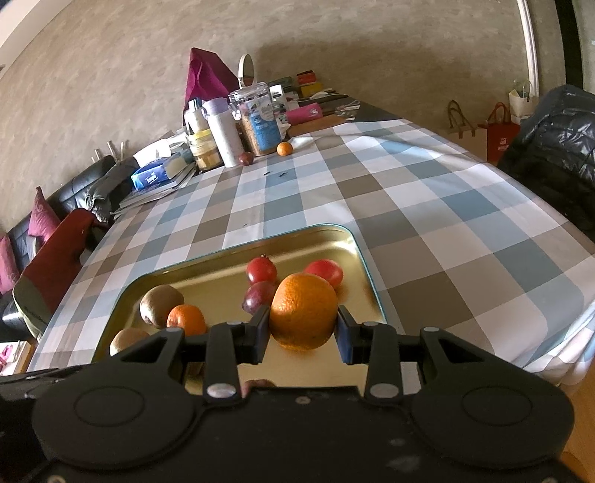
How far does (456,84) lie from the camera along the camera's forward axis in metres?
1.54

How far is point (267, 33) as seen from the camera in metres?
1.32

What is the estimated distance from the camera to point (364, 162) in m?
0.50

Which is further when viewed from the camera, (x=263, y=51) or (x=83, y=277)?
(x=263, y=51)

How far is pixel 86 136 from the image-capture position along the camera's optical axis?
1.49 m

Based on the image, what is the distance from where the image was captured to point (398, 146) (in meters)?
0.52

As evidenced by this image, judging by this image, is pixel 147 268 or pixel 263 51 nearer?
pixel 147 268

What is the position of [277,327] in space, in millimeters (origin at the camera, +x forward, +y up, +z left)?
(118, -37, 12)

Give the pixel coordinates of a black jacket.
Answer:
[554, 149]

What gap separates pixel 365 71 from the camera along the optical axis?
1.50 metres

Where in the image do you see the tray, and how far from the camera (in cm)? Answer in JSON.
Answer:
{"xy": [242, 249], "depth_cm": 31.7}

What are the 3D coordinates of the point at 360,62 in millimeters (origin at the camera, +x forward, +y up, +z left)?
(1471, 1154, -354)

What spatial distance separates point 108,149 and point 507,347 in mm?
2291

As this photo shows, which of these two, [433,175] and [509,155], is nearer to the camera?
[433,175]

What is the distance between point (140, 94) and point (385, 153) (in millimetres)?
1759

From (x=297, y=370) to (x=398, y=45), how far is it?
194.2 centimetres

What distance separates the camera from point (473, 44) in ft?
4.44

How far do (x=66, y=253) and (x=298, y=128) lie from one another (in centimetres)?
74.9

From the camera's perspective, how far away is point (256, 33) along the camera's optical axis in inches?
51.70
